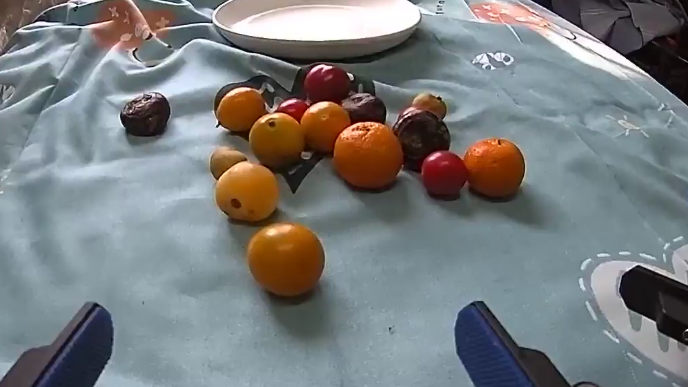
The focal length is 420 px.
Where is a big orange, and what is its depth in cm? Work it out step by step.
Location: (368, 158)
Opposite edges: (333, 155), (403, 155)
Apparent size = 403 - 333 = 70 px
True size ~ 4.6 cm
Distance = focal length * true size / apparent size = 420 * 4.6 / 70 = 27.6 cm
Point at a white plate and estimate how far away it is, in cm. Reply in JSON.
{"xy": [295, 21], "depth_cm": 53.0}
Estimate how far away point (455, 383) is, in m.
0.161
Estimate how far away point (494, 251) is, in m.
0.226
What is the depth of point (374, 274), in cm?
22.5
